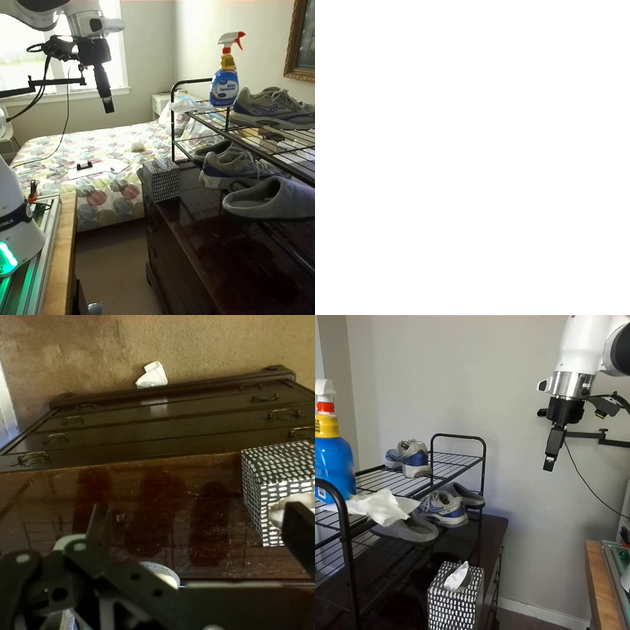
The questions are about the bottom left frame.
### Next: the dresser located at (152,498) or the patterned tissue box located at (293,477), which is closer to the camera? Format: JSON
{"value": "patterned tissue box"}

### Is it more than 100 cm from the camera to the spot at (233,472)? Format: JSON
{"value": false}

